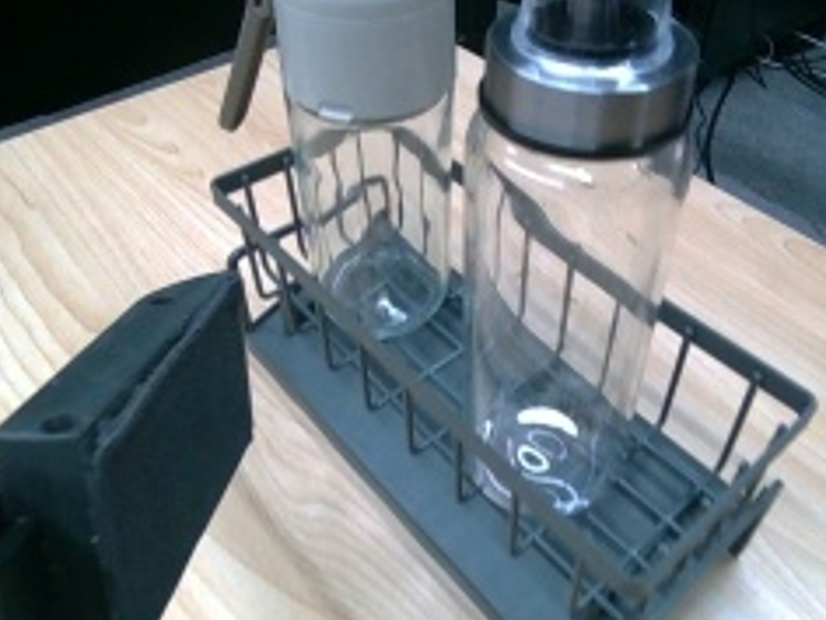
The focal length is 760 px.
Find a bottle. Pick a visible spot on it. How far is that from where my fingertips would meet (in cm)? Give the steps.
Where the fingertips would meet: pixel (527, 299), depth ~ 11.2 cm
Bottle: pixel (575, 145), depth ~ 17.0 cm
Forward = object depth - fingertip depth = 17.0 - 11.2 = 5.8 cm
Right of the fingertips ~ 1.5 cm
Down from the fingertips ~ -3.1 cm
Straight-line distance = sqrt(forward**2 + right**2 + down**2) = sqrt(5.8**2 + 1.5**2 + (-3.1)**2) = 6.7 cm
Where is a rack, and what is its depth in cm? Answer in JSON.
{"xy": [656, 527], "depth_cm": 27.9}
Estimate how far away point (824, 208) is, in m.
1.49
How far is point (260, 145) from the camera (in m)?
0.52
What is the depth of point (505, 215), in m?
0.19
